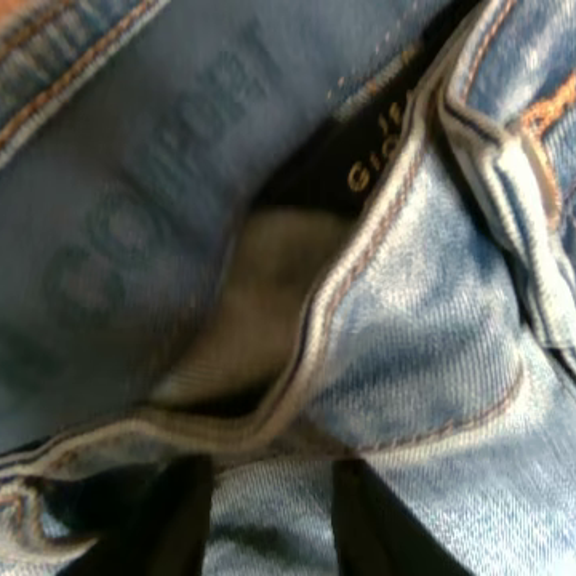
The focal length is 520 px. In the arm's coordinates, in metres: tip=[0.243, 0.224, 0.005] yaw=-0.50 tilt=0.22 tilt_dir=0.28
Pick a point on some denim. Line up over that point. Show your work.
Denim: at (535, 359)
Spot straight below the gripper: (270, 473)
Offset right in the picture ≈ 0.053 m
Offset up in the picture ≈ 0.018 m
Picture right, in the arm's axes = (cos(yaw), sin(yaw)) = (cos(-0.50), sin(-0.50)) = (0.878, -0.479)
Picture up, in the arm's axes = (-sin(yaw), cos(yaw)) = (0.479, 0.878)
Move = offset right × picture right + offset up × picture up = 0.053 × (0.878, -0.479) + 0.018 × (0.479, 0.878) = (0.055, -0.010) m
Target = tip + move = (0.243, 0.224) + (0.055, -0.010) = (0.298, 0.214) m
Length of the move = √(0.055² + (-0.010)²) = 0.056 m
Lined up before moving (within 0.02 m)? 0.056 ≥ 0.02, so no
